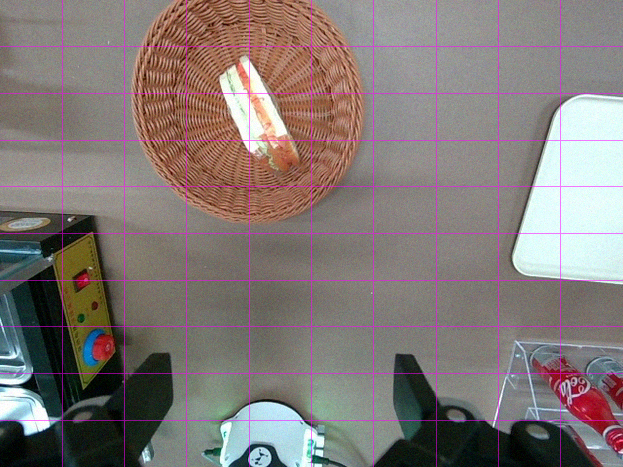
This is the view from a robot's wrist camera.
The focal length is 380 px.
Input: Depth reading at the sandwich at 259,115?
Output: In camera coordinates, the sandwich at 259,115 has a depth of 43.4 cm.
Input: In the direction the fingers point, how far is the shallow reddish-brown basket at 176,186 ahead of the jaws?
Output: In the pointing direction, the distance still to close between the jaws and the shallow reddish-brown basket at 176,186 is 36.6 cm.
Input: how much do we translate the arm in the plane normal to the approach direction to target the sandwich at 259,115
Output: To face the sandwich at 259,115 head-on, the hand should translate 4.9 cm left and 14.7 cm up.
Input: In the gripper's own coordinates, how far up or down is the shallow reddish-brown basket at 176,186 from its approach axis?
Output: For the arm to point straight at the shallow reddish-brown basket at 176,186, its up/down shift in the gripper's own frame is 6.4 cm up.
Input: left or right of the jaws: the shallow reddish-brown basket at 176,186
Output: To reach the shallow reddish-brown basket at 176,186, the hand has to go left.
